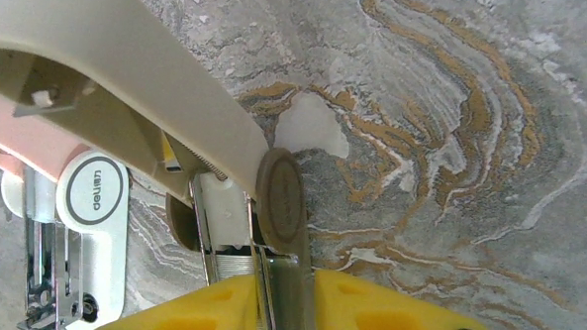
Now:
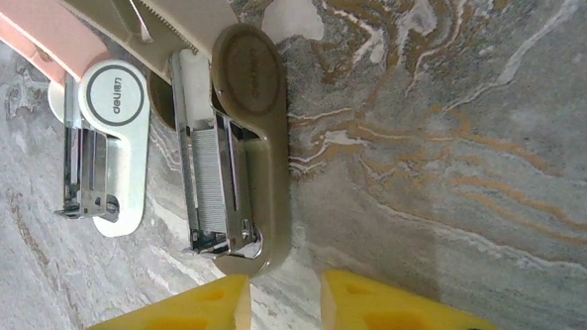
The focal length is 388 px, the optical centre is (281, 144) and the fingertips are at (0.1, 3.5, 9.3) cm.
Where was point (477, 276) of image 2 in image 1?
out of view
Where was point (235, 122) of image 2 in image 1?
[269, 249]
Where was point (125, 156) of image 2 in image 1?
[102, 250]
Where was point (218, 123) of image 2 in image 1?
[255, 253]
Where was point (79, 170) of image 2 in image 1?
[49, 273]
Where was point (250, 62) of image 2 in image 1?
[283, 189]
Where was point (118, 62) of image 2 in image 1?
[96, 153]
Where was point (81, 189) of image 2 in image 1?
[53, 295]
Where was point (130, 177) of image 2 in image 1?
[110, 274]
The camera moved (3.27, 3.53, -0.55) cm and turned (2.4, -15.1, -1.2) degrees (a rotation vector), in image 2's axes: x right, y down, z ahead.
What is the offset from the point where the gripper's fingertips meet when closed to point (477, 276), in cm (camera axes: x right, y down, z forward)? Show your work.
In image 1: out of view, so can't triangulate
Depth ≈ 7.6 cm
Right of the camera = (x - centre x) · depth / focal length = (477 - 281) · 7.6 / 388 = 3.8 cm
Down from the camera = (y - centre y) · depth / focal length = (276 - 144) · 7.6 / 388 = 2.6 cm
From the fingertips = (right, down, depth) - fingertips = (3.8, 2.6, 7.6) - (0.1, 3.5, 9.3) = (3.7, -0.9, -1.7) cm
Between the fingers? maybe
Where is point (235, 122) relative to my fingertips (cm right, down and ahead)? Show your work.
In image 1: (269, 249)
Lens distortion: small
With the camera's turn undone = (269, 249) rotated by (-2.4, 15.1, 1.2) degrees = (371, 271)
Parallax in y = 271 - 122 = 149 px
Pixels from centre = 271 - 144 = 127 px
Depth = (focal length · move down - pixels from centre · move ahead) / parallax = (388 · 3.53 - 127 · (-0.55)) / 149 = (1369.64 - (-69.85)) / 149 = 1439.49 / 149 = 9.7 cm
Right of the camera = (x - centre x) · depth / focal length = (235 - 281) · 9.7 / 388 = -1.1 cm
Down from the camera = (y - centre y) · depth / focal length = (122 - 144) · 9.7 / 388 = -0.5 cm
From the fingertips = (right, down, depth) - fingertips = (-1.1, -0.5, 9.7) - (0.1, 3.5, 9.3) = (-1.2, -4.0, 0.4) cm
Between the fingers? no
